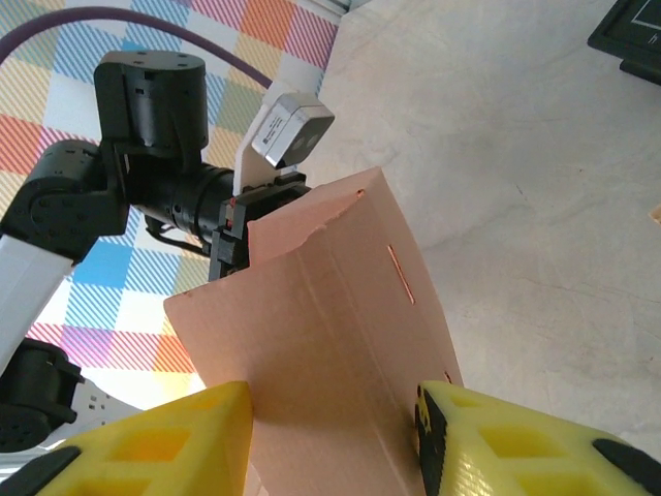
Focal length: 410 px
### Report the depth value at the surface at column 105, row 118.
268 millimeters.

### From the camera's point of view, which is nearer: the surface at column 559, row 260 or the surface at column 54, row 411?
The surface at column 559, row 260.

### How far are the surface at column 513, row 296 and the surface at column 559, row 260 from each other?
44 millimeters.

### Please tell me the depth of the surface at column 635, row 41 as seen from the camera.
235 millimeters.

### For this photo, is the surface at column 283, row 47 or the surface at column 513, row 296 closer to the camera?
The surface at column 513, row 296.

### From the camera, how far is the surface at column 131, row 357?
830 millimeters.

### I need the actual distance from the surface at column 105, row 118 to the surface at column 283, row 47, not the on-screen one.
591 millimeters.

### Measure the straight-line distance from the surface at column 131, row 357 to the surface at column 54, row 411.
455 millimeters.

